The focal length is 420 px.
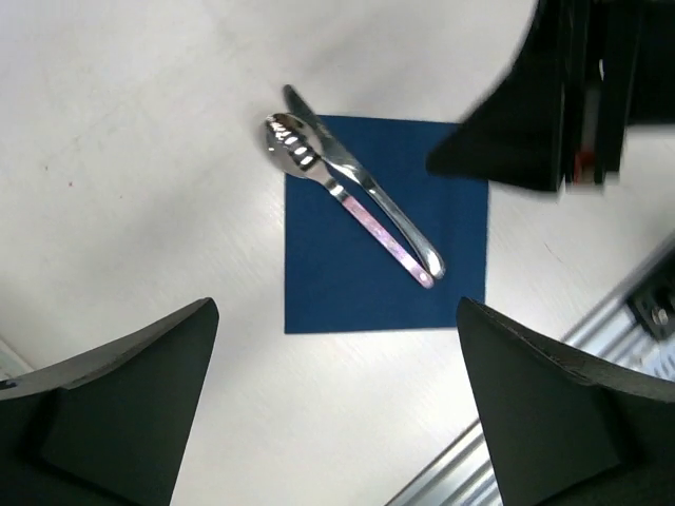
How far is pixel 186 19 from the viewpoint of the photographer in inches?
13.16

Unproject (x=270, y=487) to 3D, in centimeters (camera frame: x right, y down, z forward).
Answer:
(-5.4, 21.7, 40.2)

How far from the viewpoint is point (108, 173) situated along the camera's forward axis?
0.337m

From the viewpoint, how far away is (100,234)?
34.4 centimetres

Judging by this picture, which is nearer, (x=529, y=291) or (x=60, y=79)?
(x=60, y=79)

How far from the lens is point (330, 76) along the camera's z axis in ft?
1.173

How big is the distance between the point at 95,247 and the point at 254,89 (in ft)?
0.622

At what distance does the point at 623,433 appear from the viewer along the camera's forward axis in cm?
6.1

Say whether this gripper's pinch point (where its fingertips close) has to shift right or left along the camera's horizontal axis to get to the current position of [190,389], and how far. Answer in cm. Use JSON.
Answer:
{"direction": "left", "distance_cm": 3.9}

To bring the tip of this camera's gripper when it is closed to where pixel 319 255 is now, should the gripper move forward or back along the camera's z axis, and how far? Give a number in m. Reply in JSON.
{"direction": "forward", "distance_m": 0.226}

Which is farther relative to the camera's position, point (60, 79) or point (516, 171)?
point (60, 79)

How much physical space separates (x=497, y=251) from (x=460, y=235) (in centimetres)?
4.6

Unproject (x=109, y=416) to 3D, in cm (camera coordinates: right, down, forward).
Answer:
(-4.3, 3.0, 8.2)

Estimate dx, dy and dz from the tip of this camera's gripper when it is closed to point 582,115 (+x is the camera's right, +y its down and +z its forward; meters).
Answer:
(0.111, -0.081, 0.017)

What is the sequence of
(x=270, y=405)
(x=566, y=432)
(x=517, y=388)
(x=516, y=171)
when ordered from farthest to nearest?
(x=270, y=405) > (x=516, y=171) > (x=517, y=388) > (x=566, y=432)

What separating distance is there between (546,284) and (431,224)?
0.148 metres

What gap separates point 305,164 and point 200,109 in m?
0.098

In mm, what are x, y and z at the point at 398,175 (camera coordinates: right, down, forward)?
(67, -85, 378)

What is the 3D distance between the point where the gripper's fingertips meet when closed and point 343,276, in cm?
23.3

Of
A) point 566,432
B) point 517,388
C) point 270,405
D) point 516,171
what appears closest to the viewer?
point 566,432

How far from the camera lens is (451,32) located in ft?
1.222

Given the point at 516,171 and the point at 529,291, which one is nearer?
the point at 516,171

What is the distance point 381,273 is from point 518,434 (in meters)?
0.292

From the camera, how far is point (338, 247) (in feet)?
1.239

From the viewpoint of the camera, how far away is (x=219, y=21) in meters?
0.338

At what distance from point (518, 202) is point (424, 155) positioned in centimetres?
11.3

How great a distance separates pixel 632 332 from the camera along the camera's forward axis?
443 mm
